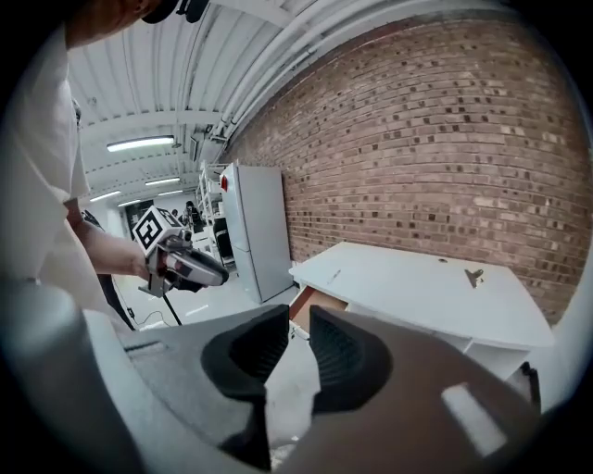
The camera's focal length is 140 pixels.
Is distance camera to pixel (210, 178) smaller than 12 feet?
Yes
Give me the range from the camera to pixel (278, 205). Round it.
5 feet
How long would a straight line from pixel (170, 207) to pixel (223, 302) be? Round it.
18 feet
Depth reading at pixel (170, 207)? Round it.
15 feet
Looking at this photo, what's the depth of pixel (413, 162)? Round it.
2 feet
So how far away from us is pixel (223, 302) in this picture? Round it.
5 feet
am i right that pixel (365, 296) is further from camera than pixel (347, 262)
No
